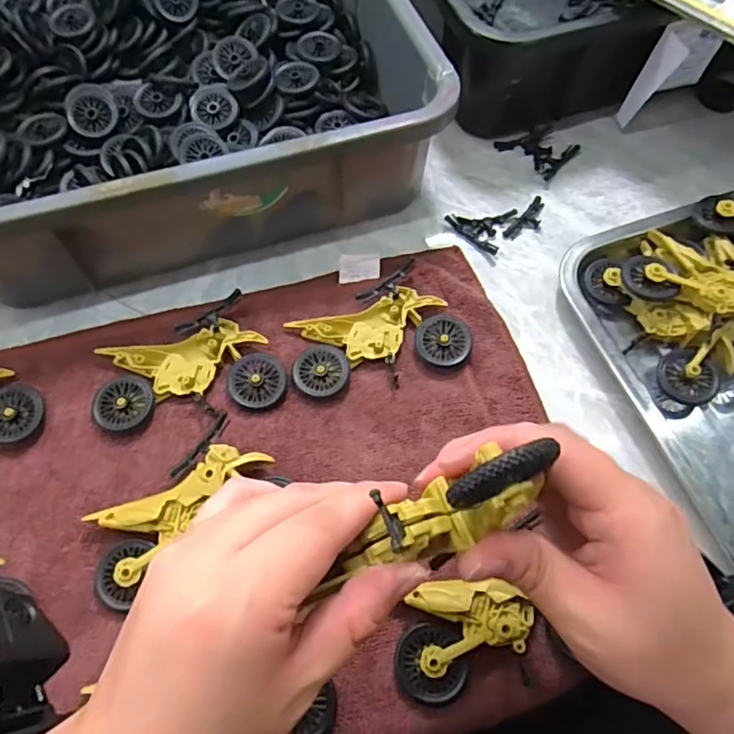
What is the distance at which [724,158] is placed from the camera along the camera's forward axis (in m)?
0.481

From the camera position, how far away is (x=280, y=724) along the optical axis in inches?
6.70

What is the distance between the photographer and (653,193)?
0.457m

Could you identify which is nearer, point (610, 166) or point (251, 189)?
point (251, 189)

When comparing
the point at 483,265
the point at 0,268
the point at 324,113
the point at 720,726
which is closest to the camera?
the point at 720,726

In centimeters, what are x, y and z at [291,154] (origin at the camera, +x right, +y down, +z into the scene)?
(-4.6, -13.0, 34.8)

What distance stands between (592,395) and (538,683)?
0.179m

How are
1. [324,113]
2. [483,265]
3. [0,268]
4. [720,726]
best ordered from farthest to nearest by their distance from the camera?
1. [324,113]
2. [483,265]
3. [0,268]
4. [720,726]

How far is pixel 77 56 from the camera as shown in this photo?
1.570ft

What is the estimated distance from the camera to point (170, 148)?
1.390ft

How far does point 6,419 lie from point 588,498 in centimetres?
33.5

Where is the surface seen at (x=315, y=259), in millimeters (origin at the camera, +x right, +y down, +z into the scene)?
(-39, -81, 428)

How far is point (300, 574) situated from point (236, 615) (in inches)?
0.88

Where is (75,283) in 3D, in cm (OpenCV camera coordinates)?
(-20.2, -5.8, 39.5)

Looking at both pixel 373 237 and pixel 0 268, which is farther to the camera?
pixel 373 237

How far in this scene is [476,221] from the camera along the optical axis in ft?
1.436

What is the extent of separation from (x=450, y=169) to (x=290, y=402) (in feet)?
0.791

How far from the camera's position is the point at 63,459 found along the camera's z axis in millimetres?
350

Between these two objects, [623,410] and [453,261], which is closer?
[623,410]

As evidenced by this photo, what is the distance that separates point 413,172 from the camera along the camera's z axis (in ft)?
1.373

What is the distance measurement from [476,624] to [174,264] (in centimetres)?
31.1

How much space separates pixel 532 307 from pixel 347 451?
171mm

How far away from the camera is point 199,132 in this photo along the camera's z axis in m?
0.431
